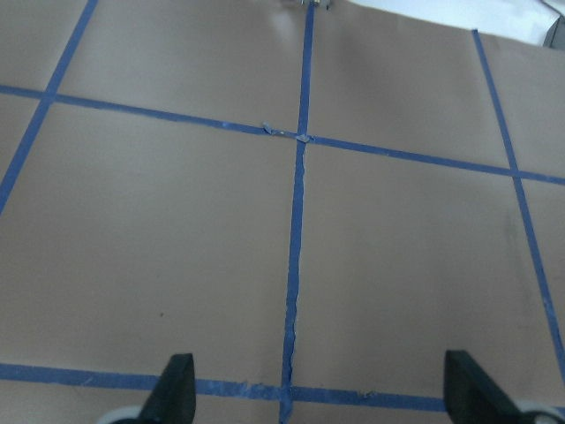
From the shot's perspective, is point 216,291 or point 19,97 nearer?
point 216,291

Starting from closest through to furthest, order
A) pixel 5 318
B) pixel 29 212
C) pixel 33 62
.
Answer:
pixel 5 318, pixel 29 212, pixel 33 62

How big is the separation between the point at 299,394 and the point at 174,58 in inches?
13.89

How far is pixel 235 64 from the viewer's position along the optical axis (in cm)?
45.0

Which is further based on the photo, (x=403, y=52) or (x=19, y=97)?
(x=403, y=52)

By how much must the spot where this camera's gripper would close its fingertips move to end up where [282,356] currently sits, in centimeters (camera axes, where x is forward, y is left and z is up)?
(15.3, 1.4, -5.2)

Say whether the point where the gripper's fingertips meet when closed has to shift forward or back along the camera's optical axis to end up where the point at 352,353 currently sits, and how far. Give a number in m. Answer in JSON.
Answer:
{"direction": "forward", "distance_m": 0.165}

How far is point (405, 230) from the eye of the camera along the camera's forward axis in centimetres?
38.9

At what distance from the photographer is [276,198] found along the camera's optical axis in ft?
1.24

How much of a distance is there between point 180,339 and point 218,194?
129 millimetres

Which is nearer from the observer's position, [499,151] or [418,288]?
[418,288]

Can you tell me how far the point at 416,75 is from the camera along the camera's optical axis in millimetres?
499

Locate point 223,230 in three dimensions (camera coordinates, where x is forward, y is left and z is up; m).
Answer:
(0.354, 0.053, -0.014)

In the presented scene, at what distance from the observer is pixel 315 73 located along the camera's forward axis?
46.8 centimetres

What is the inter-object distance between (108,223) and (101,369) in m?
0.12

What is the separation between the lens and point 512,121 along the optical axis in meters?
0.49

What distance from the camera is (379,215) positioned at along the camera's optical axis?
1.287 feet

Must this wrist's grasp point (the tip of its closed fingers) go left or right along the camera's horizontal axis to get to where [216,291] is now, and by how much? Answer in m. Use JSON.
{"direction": "left", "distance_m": 0.067}

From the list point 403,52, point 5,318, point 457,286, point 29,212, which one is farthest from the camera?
point 403,52

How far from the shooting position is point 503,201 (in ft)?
1.41

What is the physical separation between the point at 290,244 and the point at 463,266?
16.5 cm

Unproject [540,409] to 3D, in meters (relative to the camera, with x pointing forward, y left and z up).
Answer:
(0.332, -0.208, -0.160)

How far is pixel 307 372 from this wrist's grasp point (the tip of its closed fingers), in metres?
0.16

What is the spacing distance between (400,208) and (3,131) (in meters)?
0.37

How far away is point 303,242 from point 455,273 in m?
0.14

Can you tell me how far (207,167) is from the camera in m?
0.38

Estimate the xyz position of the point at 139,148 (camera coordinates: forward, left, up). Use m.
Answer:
(0.377, 0.134, 0.060)
